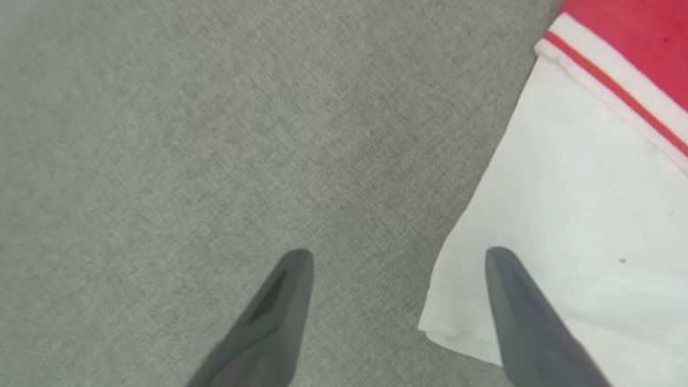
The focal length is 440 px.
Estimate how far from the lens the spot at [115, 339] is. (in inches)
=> About 8.4 in from the camera.
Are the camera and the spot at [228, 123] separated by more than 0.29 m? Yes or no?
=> no
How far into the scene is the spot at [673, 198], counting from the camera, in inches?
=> Looks like 6.2 in.
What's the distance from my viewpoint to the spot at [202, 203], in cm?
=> About 21.0 cm.
